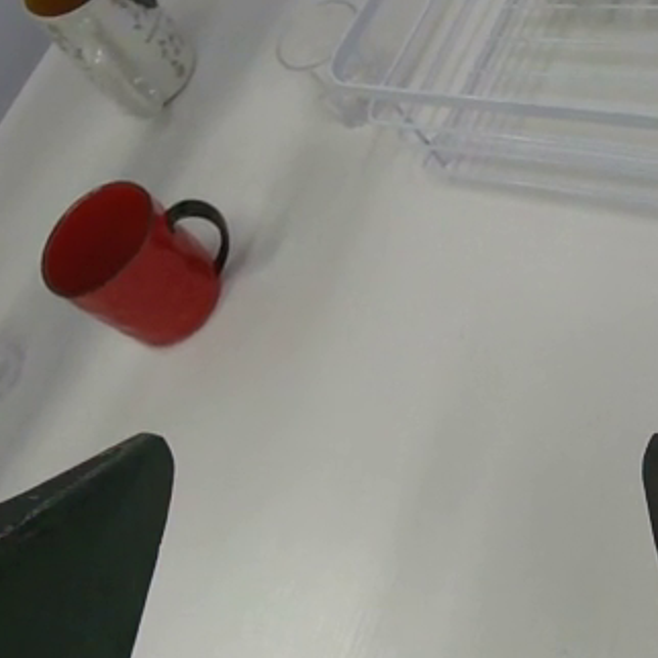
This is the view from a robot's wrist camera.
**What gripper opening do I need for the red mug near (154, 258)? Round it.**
Around 3 inches

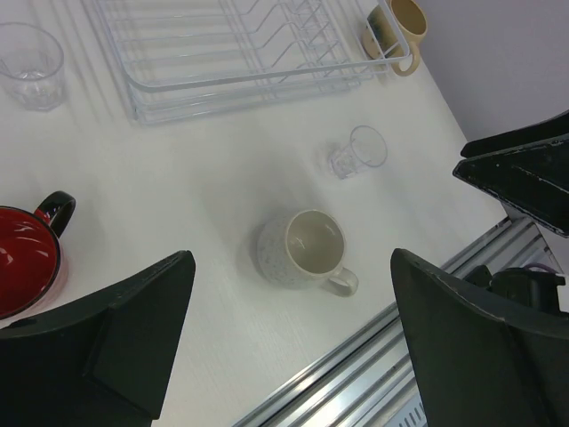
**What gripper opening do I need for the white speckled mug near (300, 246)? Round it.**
Around 4 inches

